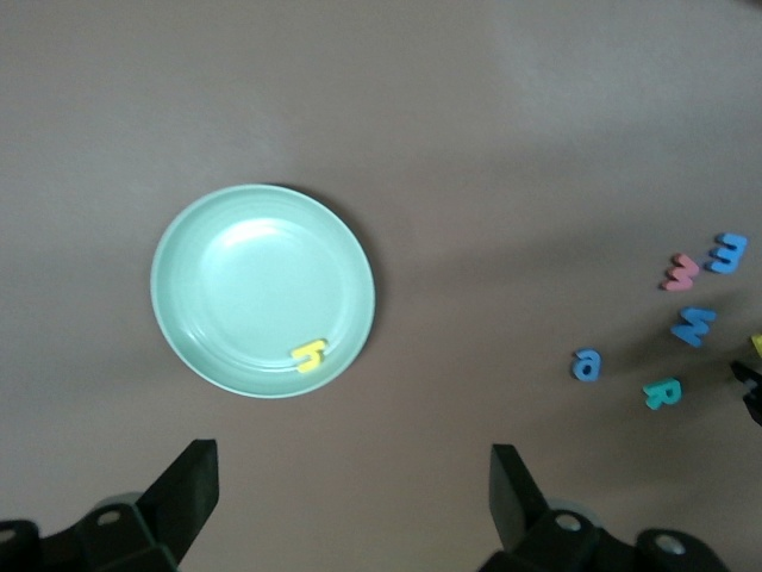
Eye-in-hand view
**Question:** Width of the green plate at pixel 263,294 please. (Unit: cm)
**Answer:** Probably around 20 centimetres.

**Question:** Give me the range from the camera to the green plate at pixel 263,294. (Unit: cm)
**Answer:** I'd estimate 44 centimetres.

